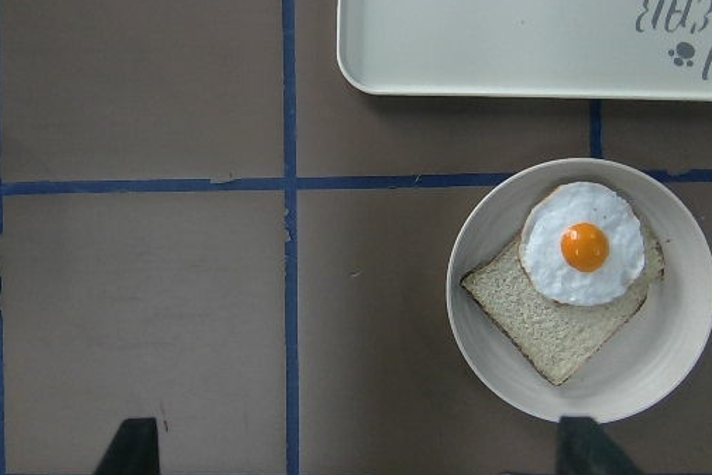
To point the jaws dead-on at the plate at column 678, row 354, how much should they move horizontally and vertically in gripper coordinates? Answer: right by 0.269m; down by 0.096m
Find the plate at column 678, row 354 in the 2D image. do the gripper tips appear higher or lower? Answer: lower
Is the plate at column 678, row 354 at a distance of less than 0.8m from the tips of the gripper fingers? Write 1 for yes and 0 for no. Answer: 1
